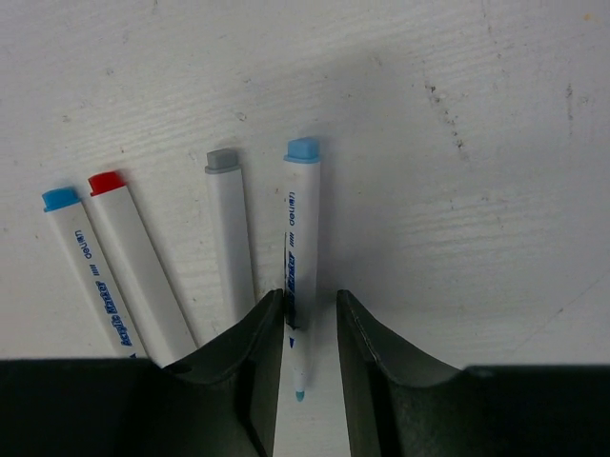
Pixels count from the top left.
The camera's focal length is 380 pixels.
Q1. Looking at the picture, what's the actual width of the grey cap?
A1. 11 mm

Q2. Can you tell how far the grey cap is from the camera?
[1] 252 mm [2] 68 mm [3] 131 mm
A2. [3]

